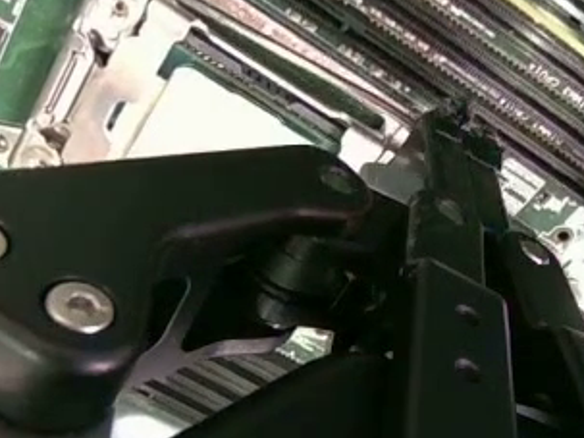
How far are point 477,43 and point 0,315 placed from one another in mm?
117

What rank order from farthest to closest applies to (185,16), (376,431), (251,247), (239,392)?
(239,392)
(185,16)
(251,247)
(376,431)

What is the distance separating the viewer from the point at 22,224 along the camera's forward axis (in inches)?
3.20

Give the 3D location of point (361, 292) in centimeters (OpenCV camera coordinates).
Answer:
(1.0, 1.1, 11.1)

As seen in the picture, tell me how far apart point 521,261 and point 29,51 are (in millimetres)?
123

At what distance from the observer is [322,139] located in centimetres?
17.2

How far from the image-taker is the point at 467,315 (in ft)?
0.30

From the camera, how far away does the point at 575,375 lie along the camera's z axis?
89mm

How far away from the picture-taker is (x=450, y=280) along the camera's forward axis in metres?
0.10

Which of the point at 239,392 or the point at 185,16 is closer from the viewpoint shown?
the point at 185,16

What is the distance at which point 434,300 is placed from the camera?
3.61 inches

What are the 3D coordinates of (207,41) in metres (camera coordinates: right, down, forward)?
(-0.018, -0.038, 0.166)

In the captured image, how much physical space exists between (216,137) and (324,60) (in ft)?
0.10

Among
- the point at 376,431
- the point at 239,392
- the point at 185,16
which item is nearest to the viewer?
the point at 376,431

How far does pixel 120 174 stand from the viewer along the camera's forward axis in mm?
94

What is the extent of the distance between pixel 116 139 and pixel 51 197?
3.81 inches

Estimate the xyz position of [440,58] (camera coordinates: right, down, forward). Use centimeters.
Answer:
(3.2, -3.4, 16.0)

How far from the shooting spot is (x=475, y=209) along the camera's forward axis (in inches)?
4.85

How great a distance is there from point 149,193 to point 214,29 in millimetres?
81

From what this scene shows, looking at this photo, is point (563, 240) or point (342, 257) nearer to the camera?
point (342, 257)

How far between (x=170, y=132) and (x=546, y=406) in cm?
11.0

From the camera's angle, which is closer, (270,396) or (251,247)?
(270,396)

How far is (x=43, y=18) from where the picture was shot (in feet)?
0.57
